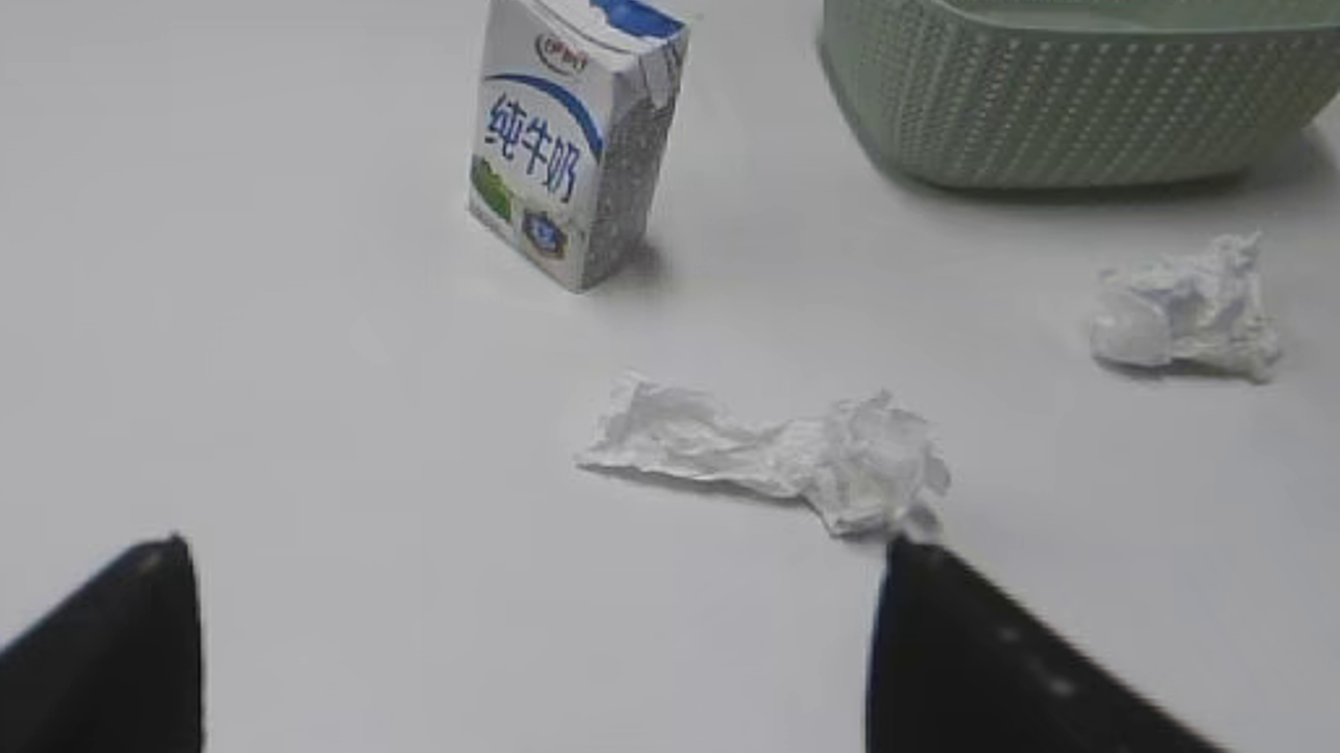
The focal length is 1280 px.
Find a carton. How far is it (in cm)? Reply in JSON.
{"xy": [572, 123], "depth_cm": 39.2}
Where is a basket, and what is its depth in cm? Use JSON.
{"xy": [1080, 128], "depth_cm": 48.3}
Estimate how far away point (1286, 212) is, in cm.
52.2
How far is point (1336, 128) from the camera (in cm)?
56.9
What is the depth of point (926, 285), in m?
0.476
